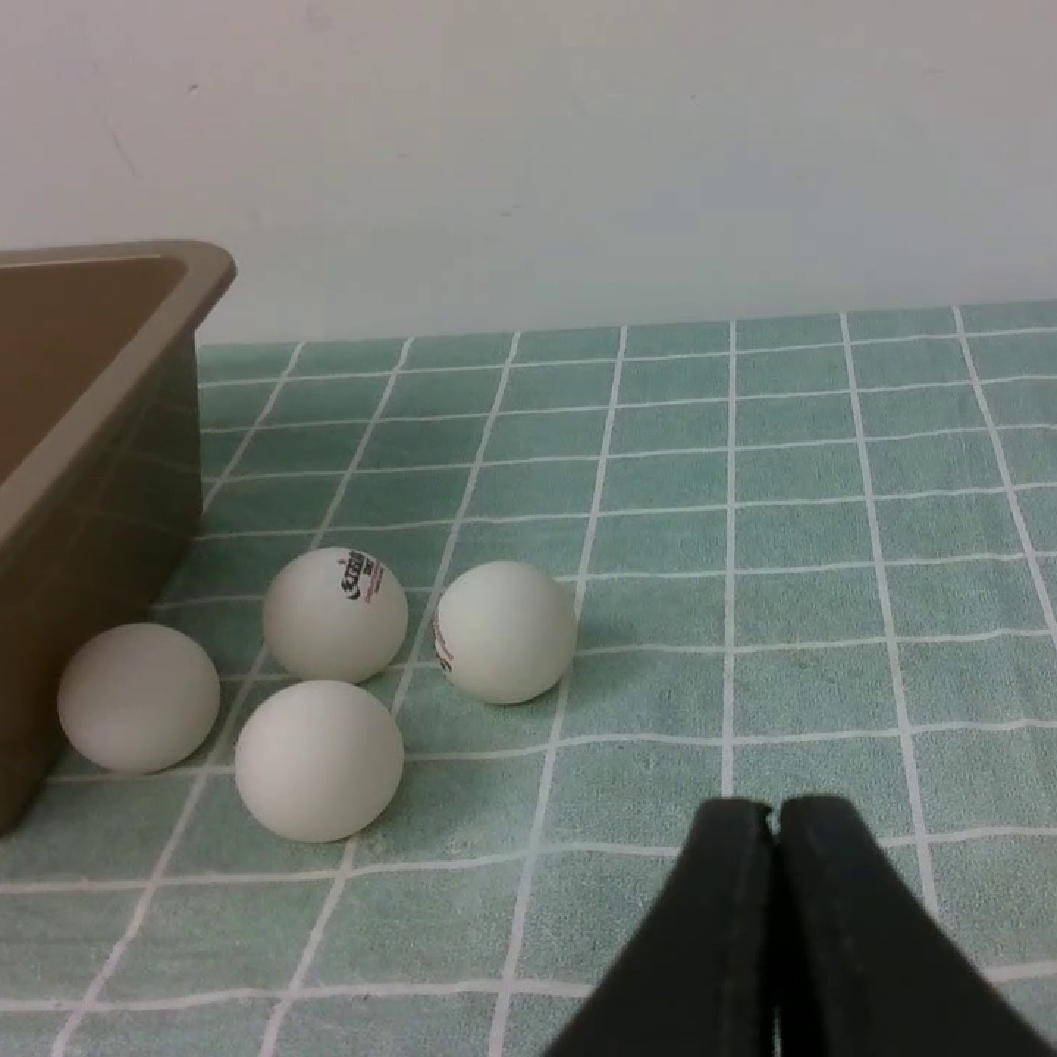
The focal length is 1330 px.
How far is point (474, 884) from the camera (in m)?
0.33
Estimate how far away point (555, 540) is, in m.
0.45
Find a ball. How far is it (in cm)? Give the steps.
Pixel: (320, 758)
Opposite edges: (258, 822), (379, 700)
Apparent span = √((379 - 258)² + (822 - 700)²) = 172 px
Actual span ≈ 4.0 cm
Distance from the camera = focal length · actual span / apparent span = 1330 · 4.0 / 172 = 30.9 cm
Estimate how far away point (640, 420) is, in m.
0.52
